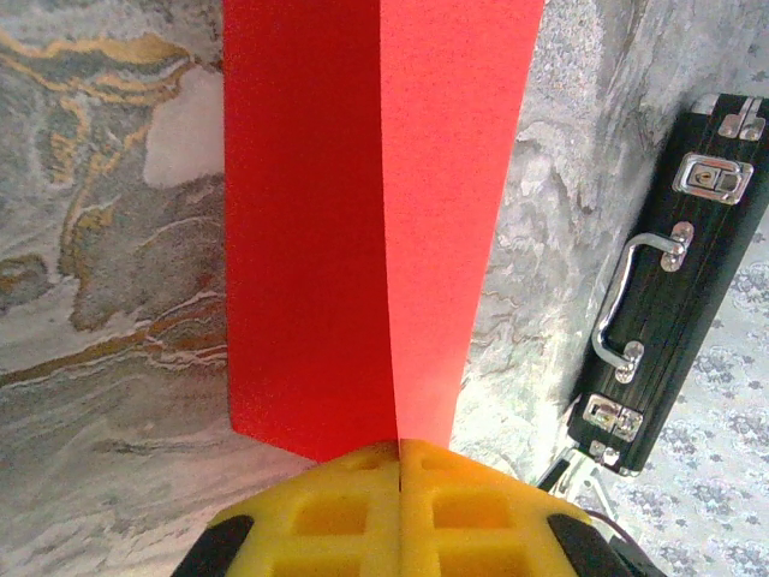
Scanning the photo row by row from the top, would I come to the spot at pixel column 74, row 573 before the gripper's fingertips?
no
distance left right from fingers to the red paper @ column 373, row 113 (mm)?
4 millimetres left
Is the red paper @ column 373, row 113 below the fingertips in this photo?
no
